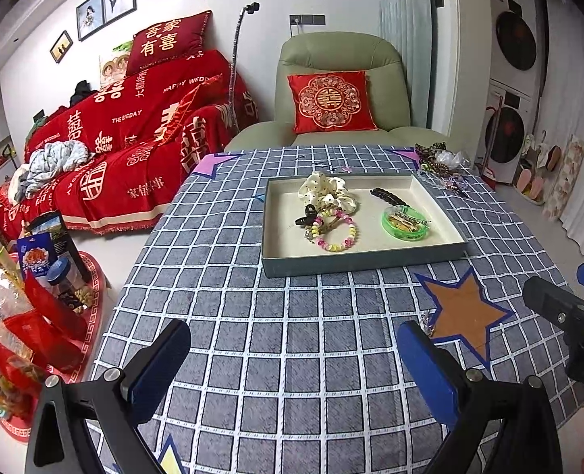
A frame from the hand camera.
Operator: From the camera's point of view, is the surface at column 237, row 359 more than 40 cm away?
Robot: Nope
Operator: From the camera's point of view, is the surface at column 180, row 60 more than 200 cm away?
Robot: Nope
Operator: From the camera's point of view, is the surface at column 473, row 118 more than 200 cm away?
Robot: Nope
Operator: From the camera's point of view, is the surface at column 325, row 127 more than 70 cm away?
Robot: Yep
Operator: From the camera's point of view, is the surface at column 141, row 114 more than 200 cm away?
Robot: Nope
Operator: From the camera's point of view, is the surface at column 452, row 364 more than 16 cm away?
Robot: Nope
